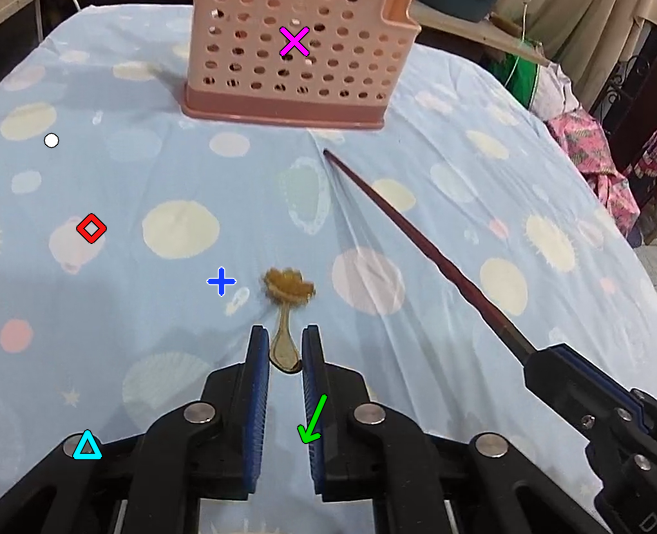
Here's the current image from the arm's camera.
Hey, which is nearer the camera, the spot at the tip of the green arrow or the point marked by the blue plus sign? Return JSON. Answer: {"value": "spot at the tip of the green arrow"}
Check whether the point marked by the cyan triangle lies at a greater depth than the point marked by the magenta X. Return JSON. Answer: {"value": false}
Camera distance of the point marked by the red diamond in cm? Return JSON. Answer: {"value_cm": 20.2}
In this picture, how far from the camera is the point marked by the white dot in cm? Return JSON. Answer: {"value_cm": 23.3}
